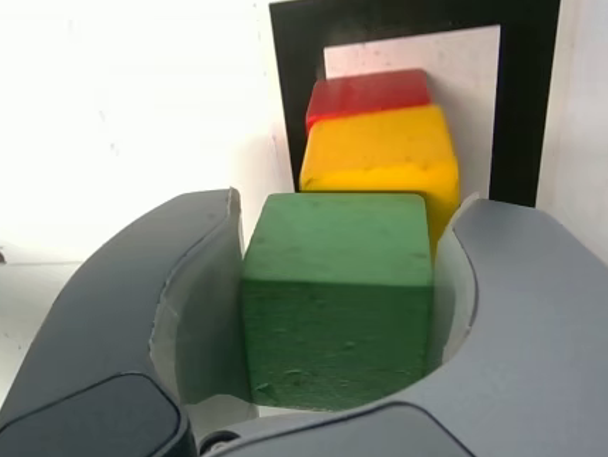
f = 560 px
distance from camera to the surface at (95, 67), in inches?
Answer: 8.7 in.
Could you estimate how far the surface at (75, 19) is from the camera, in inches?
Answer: 8.3 in.
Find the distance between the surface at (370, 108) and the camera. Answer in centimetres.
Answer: 17.7 cm.
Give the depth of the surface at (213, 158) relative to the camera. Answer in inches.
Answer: 9.4 in.
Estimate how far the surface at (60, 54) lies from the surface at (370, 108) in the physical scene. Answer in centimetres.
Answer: 13.2 cm.
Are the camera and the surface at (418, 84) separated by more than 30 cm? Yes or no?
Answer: No.
